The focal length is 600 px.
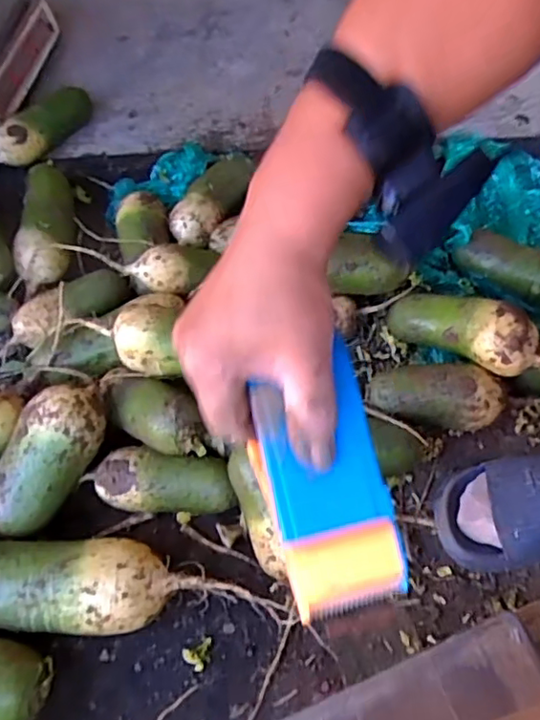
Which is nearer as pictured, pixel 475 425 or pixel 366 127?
pixel 366 127

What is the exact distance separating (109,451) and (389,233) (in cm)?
39.3

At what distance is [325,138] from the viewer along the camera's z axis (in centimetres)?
27.9

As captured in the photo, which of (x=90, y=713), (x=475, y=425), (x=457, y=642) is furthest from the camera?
(x=475, y=425)

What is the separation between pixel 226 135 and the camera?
898 millimetres

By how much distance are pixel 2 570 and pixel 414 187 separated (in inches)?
17.70

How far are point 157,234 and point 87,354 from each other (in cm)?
17.8

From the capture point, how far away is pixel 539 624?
1.722 ft

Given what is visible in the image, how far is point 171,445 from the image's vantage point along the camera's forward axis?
0.556 meters

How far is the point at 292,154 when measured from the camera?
0.289 meters

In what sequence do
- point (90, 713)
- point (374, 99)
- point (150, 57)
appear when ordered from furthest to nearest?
point (150, 57) → point (90, 713) → point (374, 99)

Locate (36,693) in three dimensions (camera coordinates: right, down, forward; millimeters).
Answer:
(-190, 272, 483)

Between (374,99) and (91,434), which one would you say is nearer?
(374,99)

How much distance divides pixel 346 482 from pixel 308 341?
0.258 ft

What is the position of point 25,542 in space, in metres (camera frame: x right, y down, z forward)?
(-0.220, 0.165, 0.536)

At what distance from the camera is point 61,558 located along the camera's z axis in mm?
512

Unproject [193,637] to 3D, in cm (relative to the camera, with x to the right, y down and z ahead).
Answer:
(-7.0, 25.4, 54.1)

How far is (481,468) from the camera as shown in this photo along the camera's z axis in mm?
606

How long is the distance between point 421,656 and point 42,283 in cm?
57.5

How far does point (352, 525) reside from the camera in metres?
0.307

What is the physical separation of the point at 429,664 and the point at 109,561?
0.270m

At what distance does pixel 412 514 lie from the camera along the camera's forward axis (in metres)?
0.603

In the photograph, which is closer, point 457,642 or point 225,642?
point 457,642
